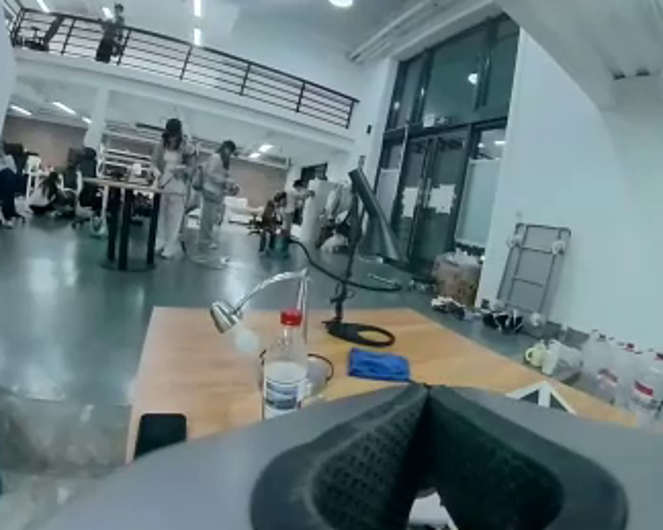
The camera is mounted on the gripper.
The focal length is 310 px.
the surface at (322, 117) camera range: 5.96m
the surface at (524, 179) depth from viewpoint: 2.81m
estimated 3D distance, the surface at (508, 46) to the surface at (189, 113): 5.57m
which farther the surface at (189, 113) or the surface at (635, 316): The surface at (189, 113)
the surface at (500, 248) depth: 3.06m
